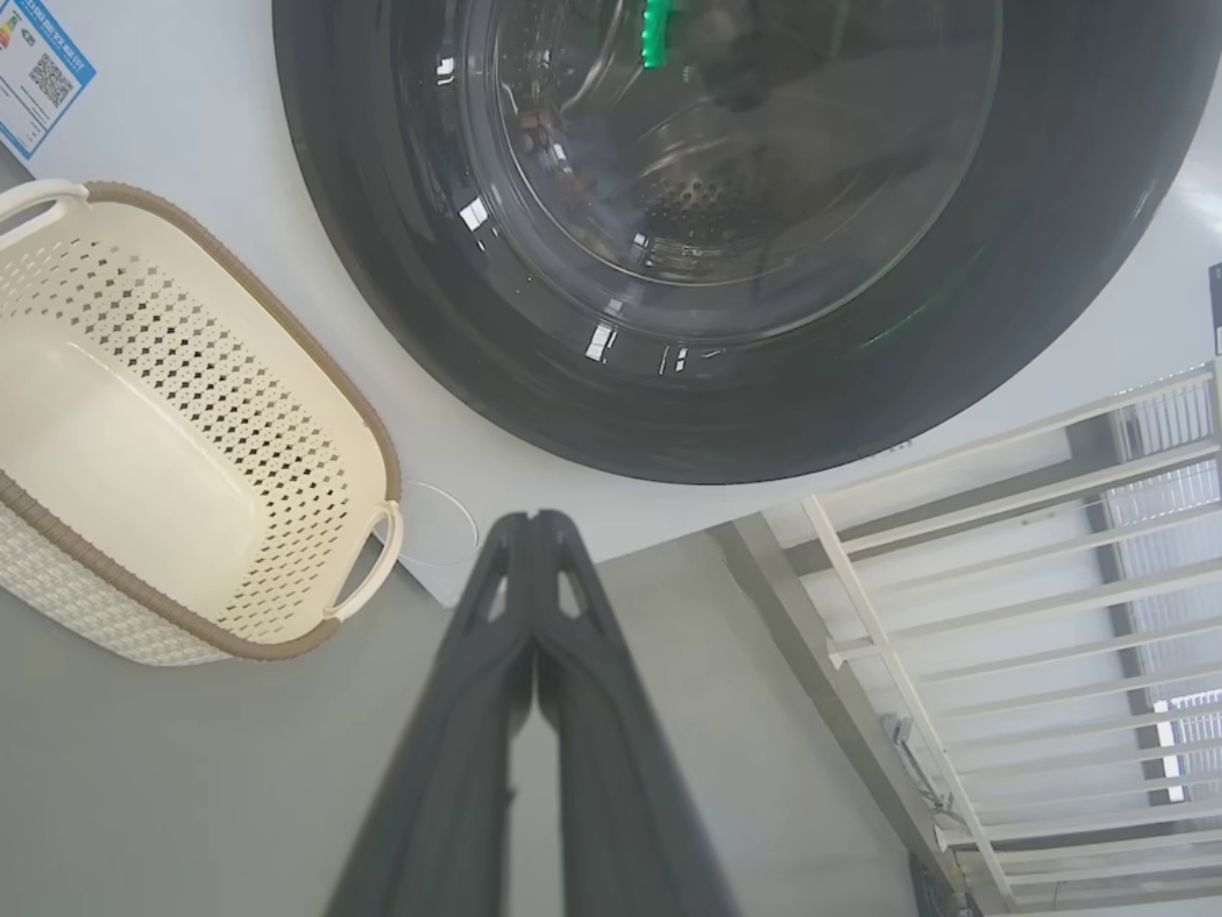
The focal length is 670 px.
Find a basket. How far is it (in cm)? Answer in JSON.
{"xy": [124, 438], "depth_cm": 47.2}
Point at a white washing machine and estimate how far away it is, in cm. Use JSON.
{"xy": [724, 213], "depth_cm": 41.8}
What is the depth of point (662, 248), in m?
0.433
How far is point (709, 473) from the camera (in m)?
0.441
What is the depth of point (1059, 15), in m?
0.292
